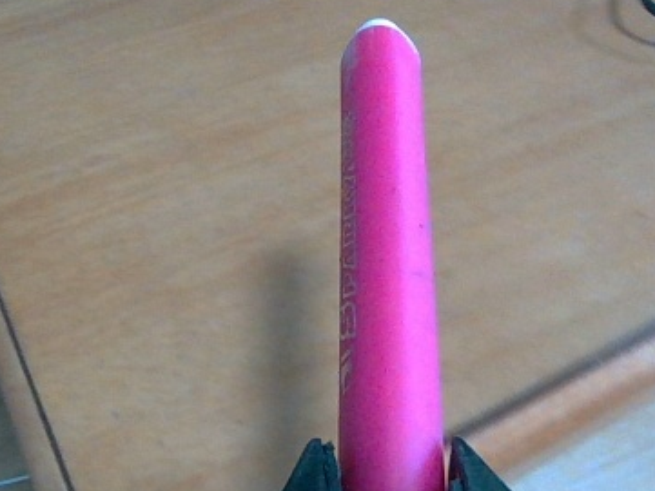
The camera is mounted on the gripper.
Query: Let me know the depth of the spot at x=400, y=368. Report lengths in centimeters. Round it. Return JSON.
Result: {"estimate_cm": 11}
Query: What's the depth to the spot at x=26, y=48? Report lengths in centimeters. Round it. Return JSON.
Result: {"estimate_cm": 34}
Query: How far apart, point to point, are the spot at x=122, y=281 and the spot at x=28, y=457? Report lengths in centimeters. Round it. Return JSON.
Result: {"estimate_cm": 6}
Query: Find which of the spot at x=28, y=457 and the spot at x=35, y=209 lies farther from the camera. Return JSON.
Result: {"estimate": "spot at x=35, y=209"}
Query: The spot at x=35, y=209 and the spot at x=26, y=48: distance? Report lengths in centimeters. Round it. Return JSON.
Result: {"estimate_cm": 11}
